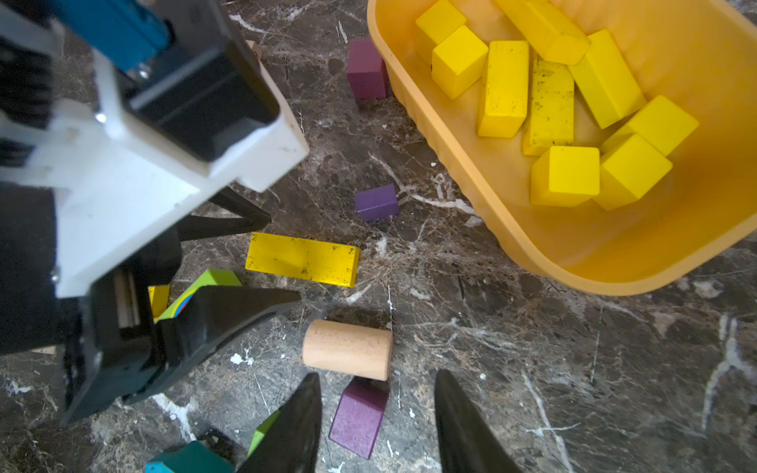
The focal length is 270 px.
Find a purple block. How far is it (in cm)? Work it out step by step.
Pixel: (358, 415)
Opposite edges: (337, 408), (381, 422)
Apparent span = sqrt((381 - 337)**2 + (422 - 408)**2) = 46 px
Actual span ~ 2.9 cm
Distance from the camera = focal length * actual span / apparent span = 270 * 2.9 / 46 = 17.0 cm
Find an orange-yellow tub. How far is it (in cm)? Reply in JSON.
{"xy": [614, 282], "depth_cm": 13.1}
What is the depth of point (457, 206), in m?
0.21
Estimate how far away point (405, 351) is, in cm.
20.1
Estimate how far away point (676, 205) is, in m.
0.18
